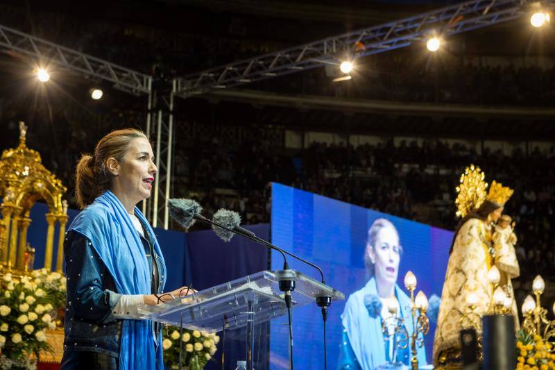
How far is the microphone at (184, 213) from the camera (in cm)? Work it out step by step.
Edges: (168, 209), (202, 209)
Physical size across the line of sight: about 13.0 cm
Size in the image = 202 - 168 = 34 px
Focal length: about 750 px
Distance from the camera = focal length * physical size / size in the image = 750 * 13.0 / 34 = 286.8 cm
